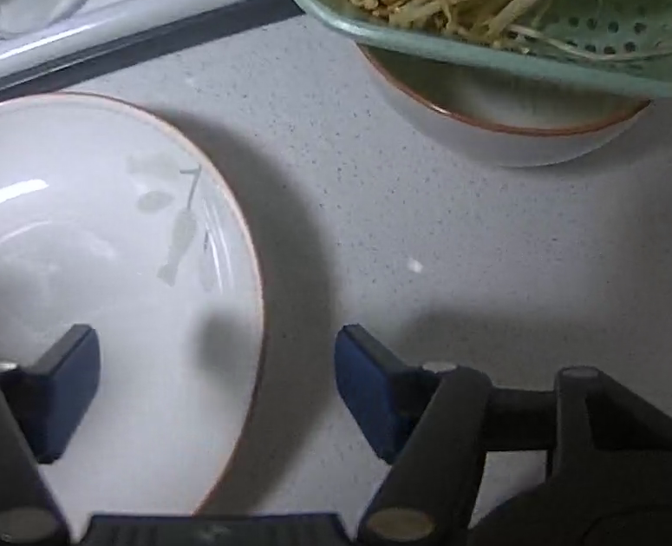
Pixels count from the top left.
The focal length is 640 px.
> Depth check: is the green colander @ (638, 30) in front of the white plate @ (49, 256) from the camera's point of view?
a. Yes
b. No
a
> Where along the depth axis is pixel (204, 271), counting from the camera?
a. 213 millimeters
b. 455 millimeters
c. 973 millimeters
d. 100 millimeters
a
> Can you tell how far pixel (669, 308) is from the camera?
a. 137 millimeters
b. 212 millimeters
b
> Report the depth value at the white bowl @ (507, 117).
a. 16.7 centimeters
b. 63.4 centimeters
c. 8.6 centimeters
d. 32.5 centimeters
a
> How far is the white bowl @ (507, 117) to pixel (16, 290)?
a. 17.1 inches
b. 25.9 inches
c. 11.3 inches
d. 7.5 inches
d
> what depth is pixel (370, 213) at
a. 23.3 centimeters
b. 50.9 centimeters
a
